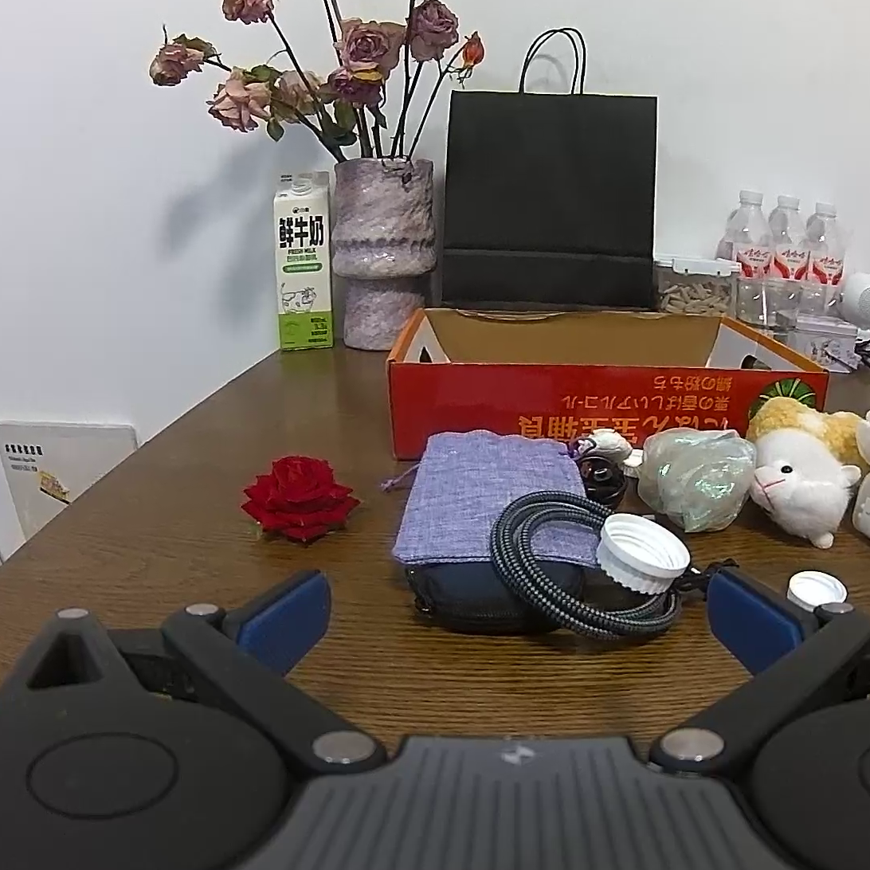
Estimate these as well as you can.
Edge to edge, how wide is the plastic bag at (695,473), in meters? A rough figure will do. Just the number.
0.06
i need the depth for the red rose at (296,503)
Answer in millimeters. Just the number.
307
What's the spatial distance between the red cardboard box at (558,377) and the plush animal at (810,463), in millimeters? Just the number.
169
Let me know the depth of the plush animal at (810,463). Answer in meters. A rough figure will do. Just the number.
0.32
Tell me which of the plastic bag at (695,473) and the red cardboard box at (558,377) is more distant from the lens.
red cardboard box
